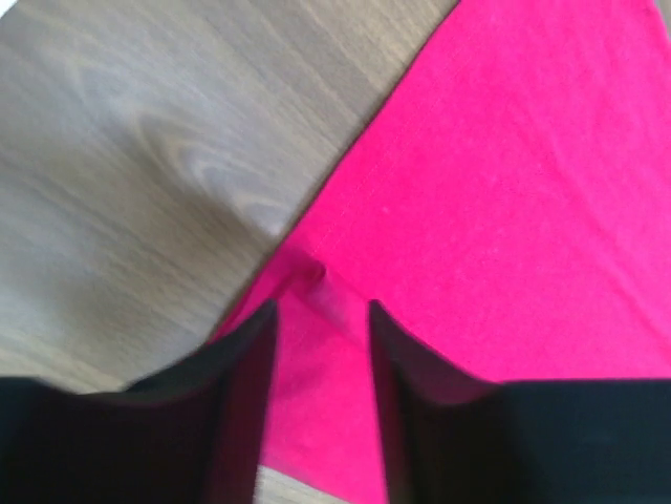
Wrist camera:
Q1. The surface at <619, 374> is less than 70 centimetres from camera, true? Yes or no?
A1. Yes.

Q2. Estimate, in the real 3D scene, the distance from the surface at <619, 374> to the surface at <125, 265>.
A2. 35.7 centimetres.

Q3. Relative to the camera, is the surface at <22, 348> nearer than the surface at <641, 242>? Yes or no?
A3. Yes.

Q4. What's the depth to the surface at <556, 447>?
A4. 2.9 centimetres.

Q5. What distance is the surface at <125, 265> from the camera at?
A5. 15.8 centimetres.

